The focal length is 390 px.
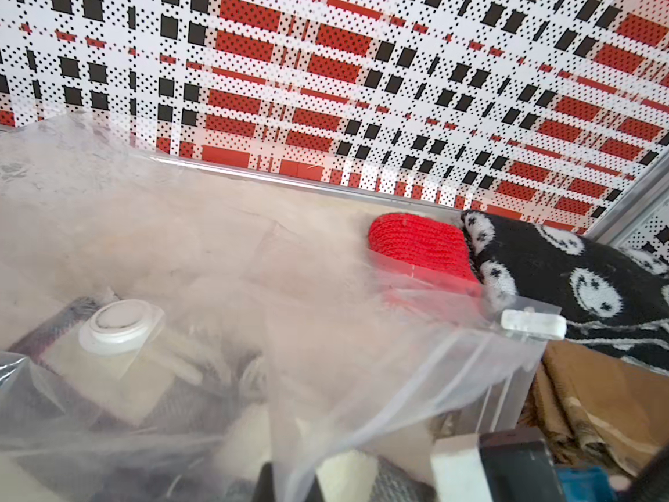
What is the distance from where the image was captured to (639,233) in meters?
0.747

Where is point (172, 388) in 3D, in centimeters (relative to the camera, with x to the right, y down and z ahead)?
(-12.1, 9.6, 27.3)

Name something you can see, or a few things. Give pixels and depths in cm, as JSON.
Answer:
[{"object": "vacuum bag", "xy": [23, 254], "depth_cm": 31.7}]

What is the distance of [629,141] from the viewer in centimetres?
67.7

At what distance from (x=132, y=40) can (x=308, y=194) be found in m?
0.272

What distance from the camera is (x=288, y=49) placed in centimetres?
47.8

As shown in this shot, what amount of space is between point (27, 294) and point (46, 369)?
0.083 metres

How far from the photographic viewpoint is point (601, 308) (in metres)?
0.505

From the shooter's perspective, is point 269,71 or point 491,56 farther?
point 491,56

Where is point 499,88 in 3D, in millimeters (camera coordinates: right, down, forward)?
(219, -208, 576)

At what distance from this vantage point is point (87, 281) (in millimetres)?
324

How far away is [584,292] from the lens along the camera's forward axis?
514 millimetres

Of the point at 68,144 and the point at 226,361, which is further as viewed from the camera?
the point at 68,144

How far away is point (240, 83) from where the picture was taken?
1.617ft

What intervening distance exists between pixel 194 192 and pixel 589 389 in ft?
1.473

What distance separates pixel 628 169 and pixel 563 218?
11.2 centimetres

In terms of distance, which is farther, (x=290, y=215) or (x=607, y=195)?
(x=607, y=195)

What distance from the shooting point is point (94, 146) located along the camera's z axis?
1.485 feet
